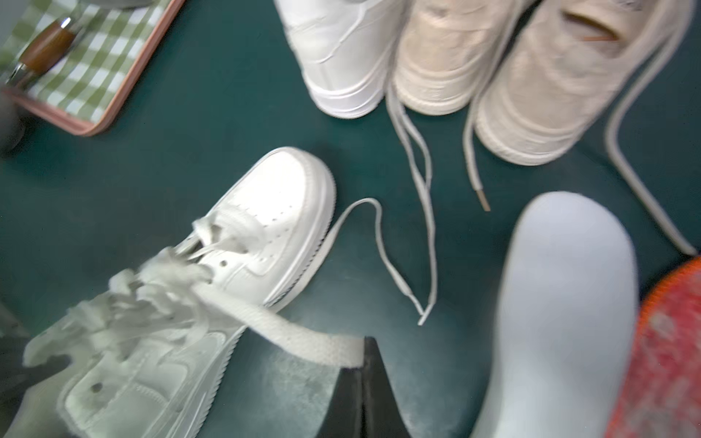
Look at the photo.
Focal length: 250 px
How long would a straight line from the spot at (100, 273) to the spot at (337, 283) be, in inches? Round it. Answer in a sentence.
The direct distance between the spot at (100, 273) and the spot at (337, 283) works out to 10 inches.

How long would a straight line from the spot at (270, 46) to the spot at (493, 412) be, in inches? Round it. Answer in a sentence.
The direct distance between the spot at (270, 46) and the spot at (493, 412) works out to 15 inches.

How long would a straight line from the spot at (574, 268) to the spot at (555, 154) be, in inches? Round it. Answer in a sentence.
The direct distance between the spot at (574, 268) and the spot at (555, 154) works out to 3 inches.

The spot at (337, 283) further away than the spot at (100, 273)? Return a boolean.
False

